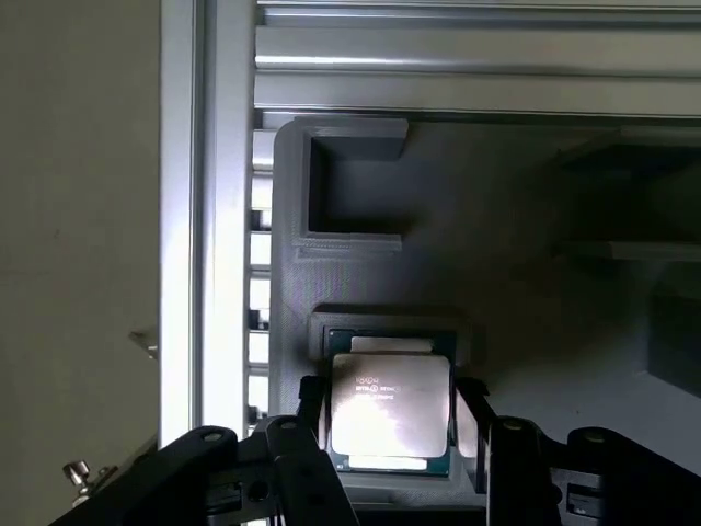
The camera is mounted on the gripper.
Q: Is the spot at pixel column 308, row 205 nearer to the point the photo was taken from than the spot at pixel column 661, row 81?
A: yep
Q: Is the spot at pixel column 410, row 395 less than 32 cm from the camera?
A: yep
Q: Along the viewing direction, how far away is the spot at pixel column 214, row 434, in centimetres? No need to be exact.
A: 10 cm
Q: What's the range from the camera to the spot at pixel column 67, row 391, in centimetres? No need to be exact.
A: 108 cm
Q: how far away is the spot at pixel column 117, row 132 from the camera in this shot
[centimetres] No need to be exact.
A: 104 cm
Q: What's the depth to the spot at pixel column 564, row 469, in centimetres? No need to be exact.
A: 9 cm
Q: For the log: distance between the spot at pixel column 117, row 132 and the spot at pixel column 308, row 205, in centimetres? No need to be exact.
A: 111 cm
